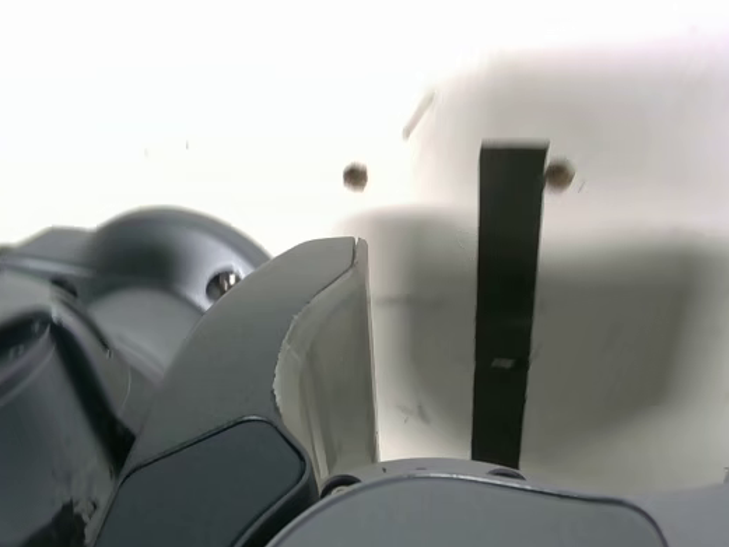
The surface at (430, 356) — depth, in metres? 0.209m.
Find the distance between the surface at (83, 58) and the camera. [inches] 7.4in.
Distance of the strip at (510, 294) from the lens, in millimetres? 190mm.
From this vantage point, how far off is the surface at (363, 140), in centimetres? 17.8cm.
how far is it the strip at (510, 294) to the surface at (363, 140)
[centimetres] 7.3cm.
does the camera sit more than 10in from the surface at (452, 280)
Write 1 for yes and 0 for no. 0
